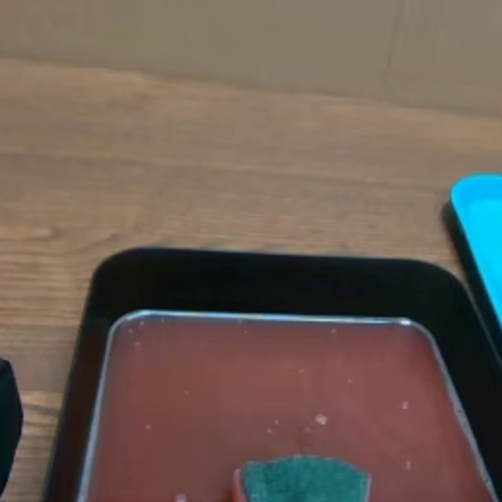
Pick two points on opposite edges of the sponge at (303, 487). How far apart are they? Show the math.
Physical size ≈ 4.7 cm
Opposite edges: (242, 487), (368, 487)
Apparent size = 368 - 242 = 126 px
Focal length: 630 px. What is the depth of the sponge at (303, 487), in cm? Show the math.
Depth = focal length · physical size / apparent size = 630 · 4.7 / 126 = 23.5 cm
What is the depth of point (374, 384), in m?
0.313
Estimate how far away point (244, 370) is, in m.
0.306
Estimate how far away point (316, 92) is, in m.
0.626
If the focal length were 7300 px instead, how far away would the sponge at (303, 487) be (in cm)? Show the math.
Depth = focal length · physical size / apparent size = 7300 · 4.7 / 126 = 272.3 cm
